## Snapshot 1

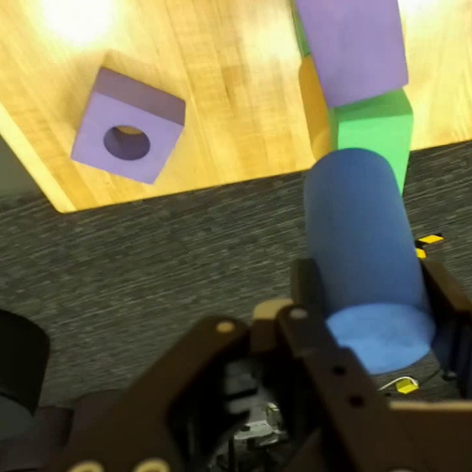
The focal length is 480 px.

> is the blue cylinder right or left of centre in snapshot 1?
Right.
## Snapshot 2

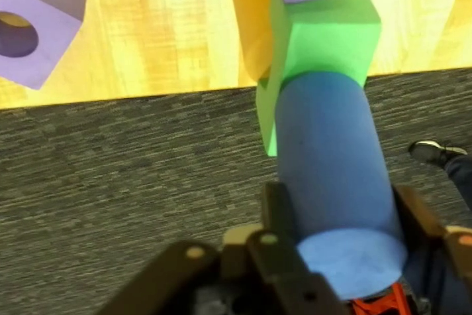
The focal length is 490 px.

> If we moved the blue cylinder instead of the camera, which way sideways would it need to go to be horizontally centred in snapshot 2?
Left.
